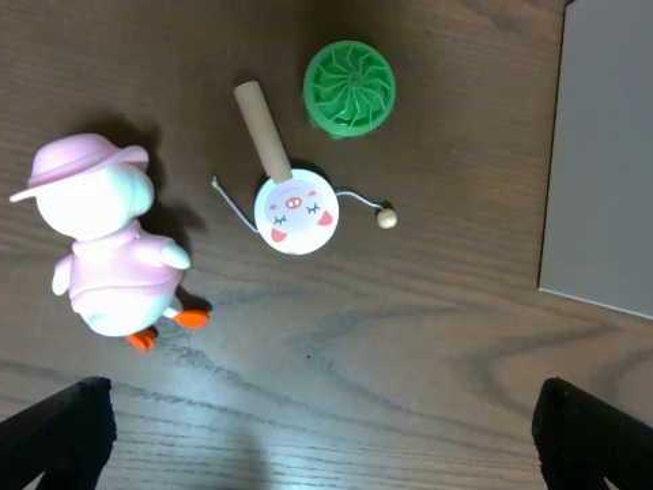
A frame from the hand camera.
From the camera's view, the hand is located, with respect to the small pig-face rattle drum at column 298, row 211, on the right.
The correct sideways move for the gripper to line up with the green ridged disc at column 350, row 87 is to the right.
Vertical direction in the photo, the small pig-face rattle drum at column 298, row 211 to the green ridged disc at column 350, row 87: up.
